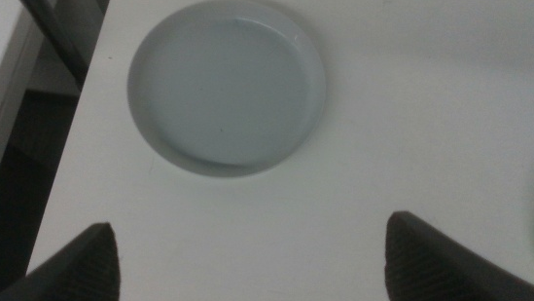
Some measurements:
The grey-blue bowl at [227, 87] closer than 50 cm to the fingertips? Answer: Yes.
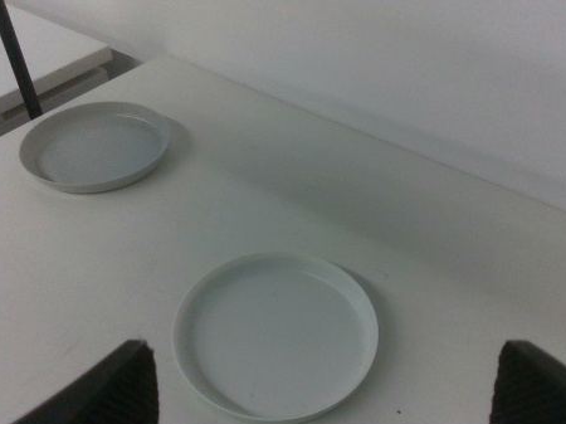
The white bowl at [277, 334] closer than 66 cm to the fingertips? Answer: Yes.
